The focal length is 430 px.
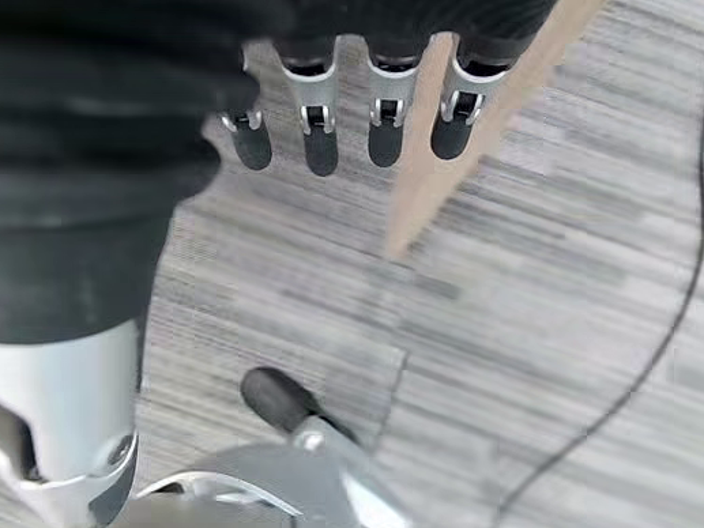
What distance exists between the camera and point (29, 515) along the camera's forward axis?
1.733 ft

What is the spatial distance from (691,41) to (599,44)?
0.171 m

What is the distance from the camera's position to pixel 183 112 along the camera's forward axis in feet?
0.198

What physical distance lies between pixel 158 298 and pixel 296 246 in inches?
8.36

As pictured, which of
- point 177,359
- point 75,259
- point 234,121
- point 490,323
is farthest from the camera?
point 490,323

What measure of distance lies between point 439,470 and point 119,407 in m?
0.629

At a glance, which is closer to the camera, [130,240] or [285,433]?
[130,240]

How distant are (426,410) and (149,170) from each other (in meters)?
0.629

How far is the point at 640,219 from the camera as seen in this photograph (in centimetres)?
72.4

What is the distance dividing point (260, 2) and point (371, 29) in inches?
1.20

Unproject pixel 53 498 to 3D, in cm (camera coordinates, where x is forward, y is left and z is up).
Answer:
(8.1, 6.0, -4.7)

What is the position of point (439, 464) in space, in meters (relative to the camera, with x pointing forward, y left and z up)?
(0.623, -0.120, -0.282)

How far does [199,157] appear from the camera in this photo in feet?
0.214

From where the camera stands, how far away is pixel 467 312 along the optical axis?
2.159ft

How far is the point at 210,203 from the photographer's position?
619 mm

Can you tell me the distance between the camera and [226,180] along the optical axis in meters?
0.628

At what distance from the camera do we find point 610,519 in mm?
656

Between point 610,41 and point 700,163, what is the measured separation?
248 mm

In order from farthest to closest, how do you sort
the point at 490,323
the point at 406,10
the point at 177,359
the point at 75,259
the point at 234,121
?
the point at 490,323, the point at 177,359, the point at 234,121, the point at 406,10, the point at 75,259

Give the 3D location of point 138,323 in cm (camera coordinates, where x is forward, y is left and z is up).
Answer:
(7.1, 3.7, -1.0)

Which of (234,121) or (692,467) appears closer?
(234,121)

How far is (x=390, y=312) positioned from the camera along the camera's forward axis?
0.639m

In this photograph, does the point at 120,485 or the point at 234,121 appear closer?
the point at 120,485
